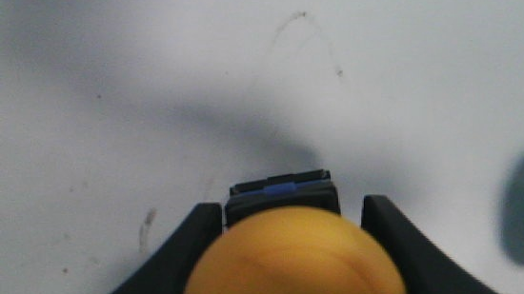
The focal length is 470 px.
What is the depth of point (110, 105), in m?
0.153
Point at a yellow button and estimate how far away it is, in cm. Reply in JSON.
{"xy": [296, 274], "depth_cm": 6.9}
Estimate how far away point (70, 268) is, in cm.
14.9
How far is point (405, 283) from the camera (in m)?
0.077
